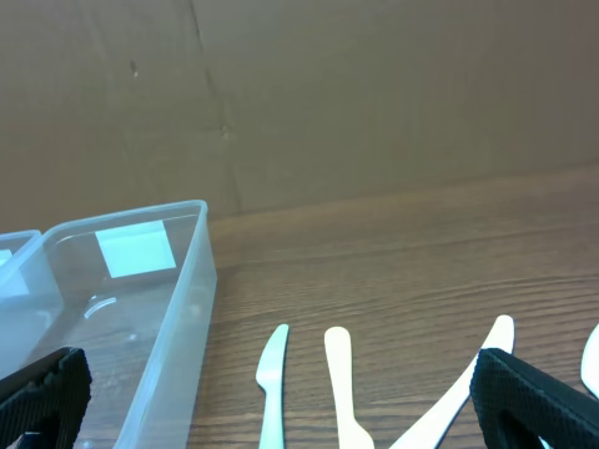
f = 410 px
pixel (x=452, y=28) camera depth: 53 cm
range to pixel (x=372, y=420): 29 cm
pixel (x=107, y=297) depth: 48 cm
pixel (x=483, y=69) camera range: 55 cm
camera range to pixel (x=345, y=72): 55 cm
pixel (x=80, y=368) camera range: 9 cm
camera-to-pixel (x=593, y=75) distance: 55 cm
